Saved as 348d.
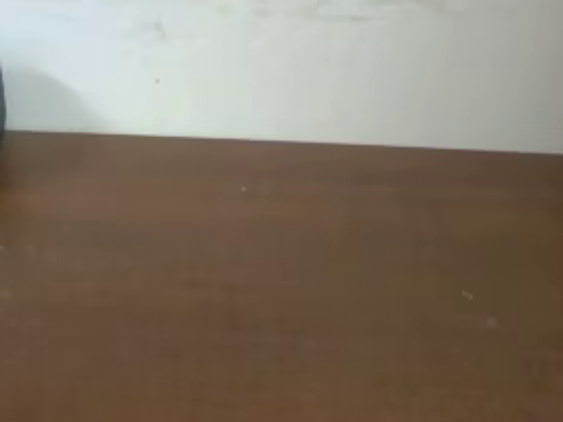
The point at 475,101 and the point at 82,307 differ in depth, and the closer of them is the point at 82,307.
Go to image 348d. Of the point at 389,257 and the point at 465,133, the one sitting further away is the point at 465,133.
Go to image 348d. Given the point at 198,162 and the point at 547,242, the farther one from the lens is the point at 198,162.
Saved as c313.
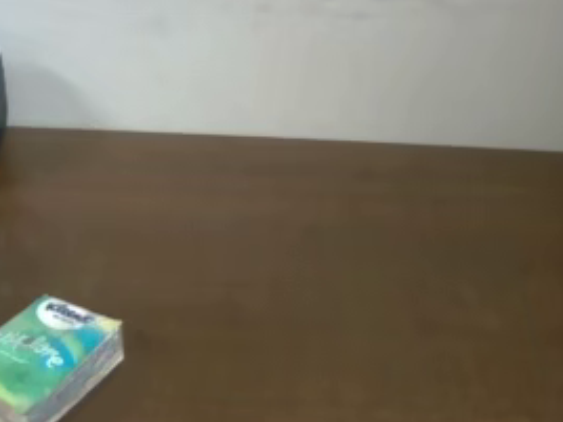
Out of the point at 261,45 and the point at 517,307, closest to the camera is the point at 517,307.
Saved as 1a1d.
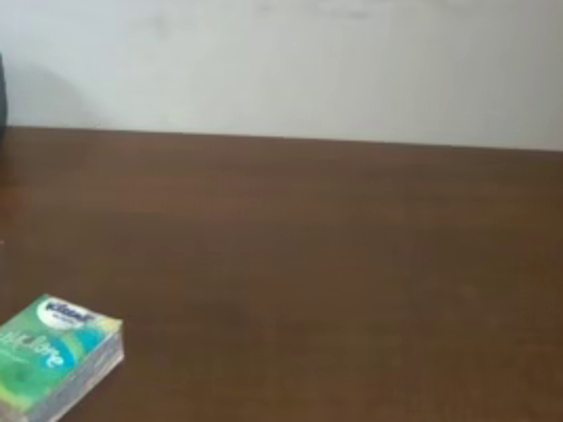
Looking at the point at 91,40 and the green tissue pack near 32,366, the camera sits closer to the green tissue pack near 32,366.
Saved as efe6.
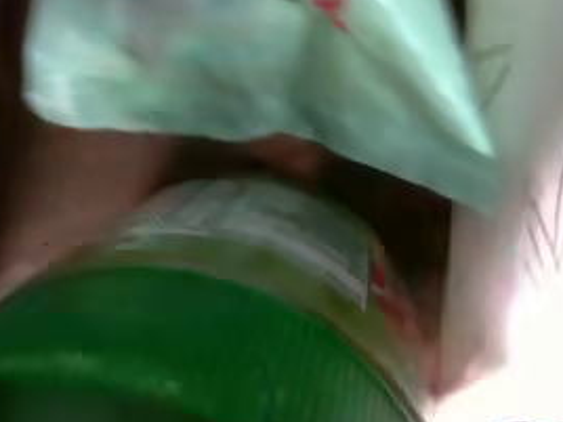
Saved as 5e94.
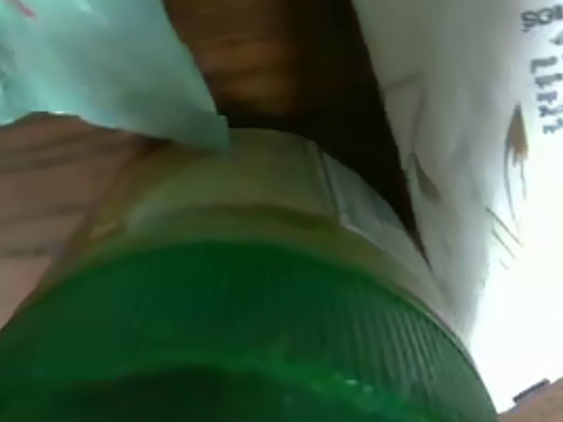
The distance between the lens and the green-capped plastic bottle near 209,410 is 5.7 cm.
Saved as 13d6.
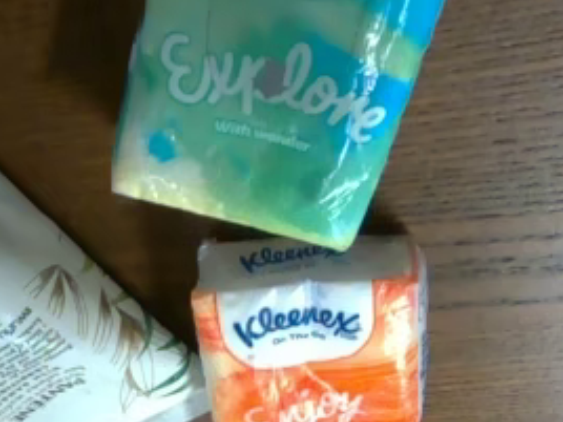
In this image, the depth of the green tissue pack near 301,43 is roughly 11.8 cm.
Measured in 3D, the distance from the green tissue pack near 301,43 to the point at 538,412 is 14.3 cm.
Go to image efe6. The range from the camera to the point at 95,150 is 13.9 cm.
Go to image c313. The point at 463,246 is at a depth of 48.4 cm.
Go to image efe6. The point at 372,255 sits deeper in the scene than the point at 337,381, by 4.8 cm.
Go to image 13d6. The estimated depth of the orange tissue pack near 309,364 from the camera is 16.6 cm.
